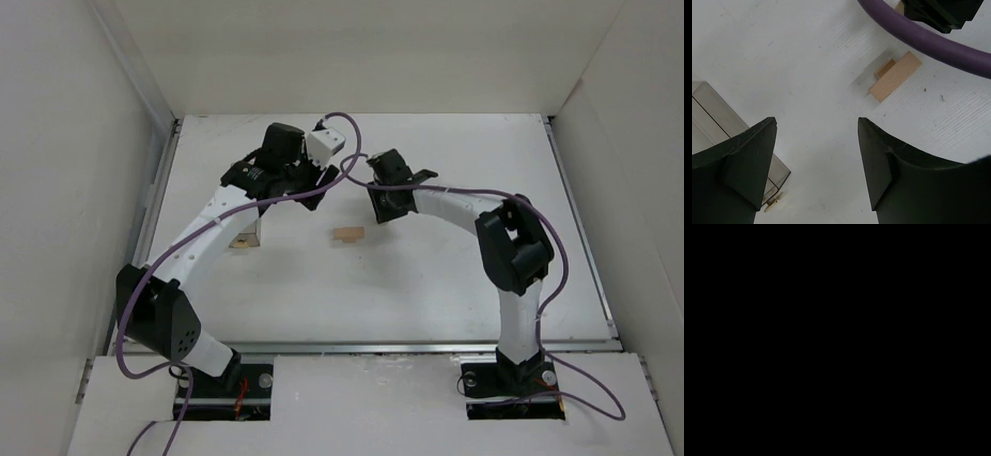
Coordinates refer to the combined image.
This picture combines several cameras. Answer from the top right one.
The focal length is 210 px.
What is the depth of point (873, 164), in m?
0.099
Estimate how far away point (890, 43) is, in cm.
31.4
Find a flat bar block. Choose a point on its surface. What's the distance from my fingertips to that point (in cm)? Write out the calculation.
Where the fingertips would meet: at (815, 121), depth ≈ 14.9 cm
Flat bar block: at (895, 77), depth ≈ 27.6 cm
Ahead = object depth − fingertip depth = 27.6 − 14.9 = 12.7 cm
Right of the fingertips ≈ 10.1 cm
Down from the fingertips ≈ -4.5 cm
Distance = √(ahead² + right² + down²) = √(12.7² + 10.1² + (-4.5)²) = 16.8 cm
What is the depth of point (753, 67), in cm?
34.9
